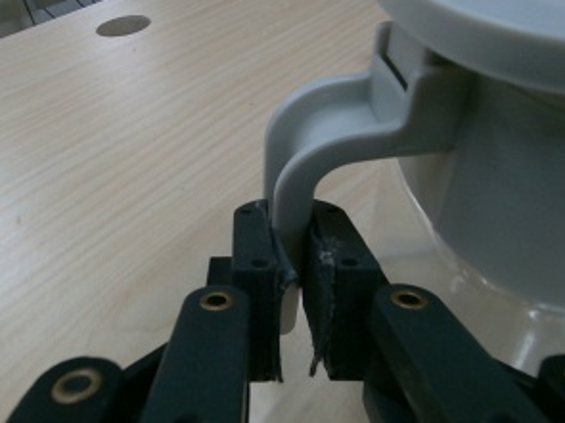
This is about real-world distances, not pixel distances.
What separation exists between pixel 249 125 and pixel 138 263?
0.356 feet

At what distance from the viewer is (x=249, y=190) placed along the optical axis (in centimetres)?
20.3

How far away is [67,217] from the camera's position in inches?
7.63

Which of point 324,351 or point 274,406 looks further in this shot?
point 274,406

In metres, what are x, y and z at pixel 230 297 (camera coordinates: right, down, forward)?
(-0.009, 0.015, 0.072)

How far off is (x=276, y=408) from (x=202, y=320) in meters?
0.080

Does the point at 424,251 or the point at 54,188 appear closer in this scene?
the point at 424,251

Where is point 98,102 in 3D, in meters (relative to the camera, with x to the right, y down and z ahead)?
(-0.124, -0.073, 0.270)

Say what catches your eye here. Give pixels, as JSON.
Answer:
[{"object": "grey lid", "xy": [537, 12]}]

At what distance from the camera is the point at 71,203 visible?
0.659 feet

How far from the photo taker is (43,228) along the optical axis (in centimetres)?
18.9

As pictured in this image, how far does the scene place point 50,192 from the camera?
20.7 cm

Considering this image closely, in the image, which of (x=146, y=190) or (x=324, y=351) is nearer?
(x=324, y=351)

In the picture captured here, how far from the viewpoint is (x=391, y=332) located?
65 millimetres

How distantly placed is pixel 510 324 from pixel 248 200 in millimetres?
115

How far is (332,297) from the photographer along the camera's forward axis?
0.079 metres

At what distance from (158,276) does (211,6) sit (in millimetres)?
312

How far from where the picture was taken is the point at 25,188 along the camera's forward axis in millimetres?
210
